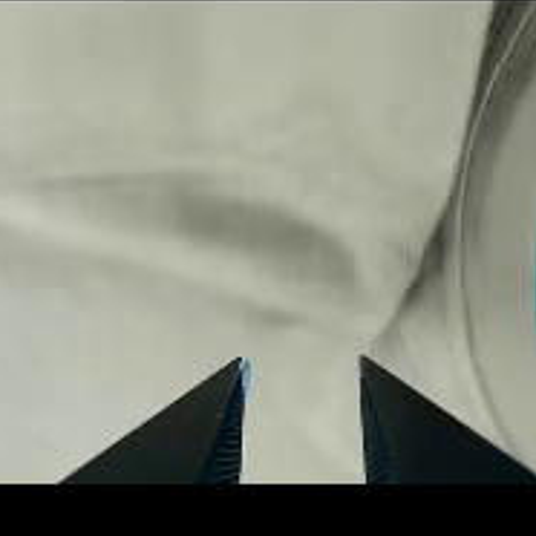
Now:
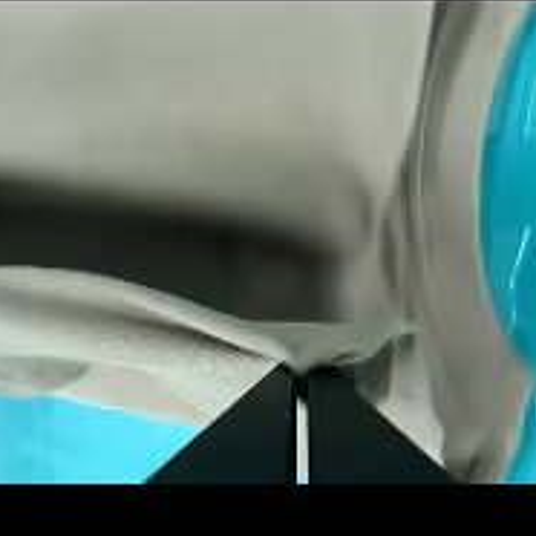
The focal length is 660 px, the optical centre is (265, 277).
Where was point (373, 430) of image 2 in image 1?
on the gripper
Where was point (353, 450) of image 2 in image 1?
on the gripper
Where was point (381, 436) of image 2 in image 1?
on the gripper
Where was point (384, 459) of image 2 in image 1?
on the gripper
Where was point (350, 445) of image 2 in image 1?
on the gripper
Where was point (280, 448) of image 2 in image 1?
on the gripper
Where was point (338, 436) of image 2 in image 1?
on the gripper
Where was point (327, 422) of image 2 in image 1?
on the gripper
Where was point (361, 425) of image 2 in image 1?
on the gripper
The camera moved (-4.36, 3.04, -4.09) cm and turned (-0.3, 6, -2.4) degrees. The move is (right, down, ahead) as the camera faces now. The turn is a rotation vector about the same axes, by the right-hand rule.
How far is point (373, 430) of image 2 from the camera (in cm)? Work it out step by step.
Same point in image 1: it moves with the camera, so can't triangulate
Estimated depth ≈ 12.3 cm
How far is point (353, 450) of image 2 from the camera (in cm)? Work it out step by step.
Same point in image 1: it moves with the camera, so can't triangulate
Estimated depth ≈ 11.5 cm
